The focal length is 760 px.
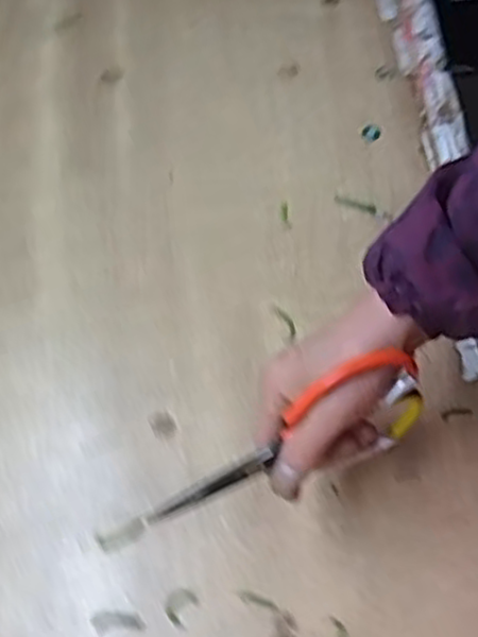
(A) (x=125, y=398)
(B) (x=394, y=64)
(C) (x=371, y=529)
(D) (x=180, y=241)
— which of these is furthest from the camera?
(B) (x=394, y=64)

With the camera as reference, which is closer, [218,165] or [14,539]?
[14,539]

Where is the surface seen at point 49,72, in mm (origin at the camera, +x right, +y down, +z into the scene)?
(-167, -216, 750)

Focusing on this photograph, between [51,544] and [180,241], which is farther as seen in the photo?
[180,241]

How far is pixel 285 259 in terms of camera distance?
630 mm

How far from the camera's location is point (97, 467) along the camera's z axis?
55.9 cm

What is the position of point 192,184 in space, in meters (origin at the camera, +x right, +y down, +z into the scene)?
(-0.037, -0.110, 0.679)

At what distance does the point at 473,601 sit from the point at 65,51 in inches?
23.66

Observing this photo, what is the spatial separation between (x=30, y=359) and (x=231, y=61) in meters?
0.335

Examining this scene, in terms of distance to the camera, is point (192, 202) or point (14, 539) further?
point (192, 202)

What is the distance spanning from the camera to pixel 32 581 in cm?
51.4

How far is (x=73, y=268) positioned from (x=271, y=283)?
15.9cm

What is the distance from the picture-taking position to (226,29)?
2.521 feet

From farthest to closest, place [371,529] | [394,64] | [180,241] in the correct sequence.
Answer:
[394,64] > [180,241] > [371,529]

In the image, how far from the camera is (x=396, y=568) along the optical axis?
496mm

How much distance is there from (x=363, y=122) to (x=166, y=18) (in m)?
0.224

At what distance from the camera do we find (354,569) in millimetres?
498

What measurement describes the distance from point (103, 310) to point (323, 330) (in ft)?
0.741

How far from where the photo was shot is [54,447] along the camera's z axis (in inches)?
22.36

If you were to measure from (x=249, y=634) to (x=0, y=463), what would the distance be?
21.8 centimetres

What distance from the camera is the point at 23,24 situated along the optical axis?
798 mm

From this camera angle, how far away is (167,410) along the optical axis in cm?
57.9

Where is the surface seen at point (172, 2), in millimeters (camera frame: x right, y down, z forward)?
(-59, -296, 793)
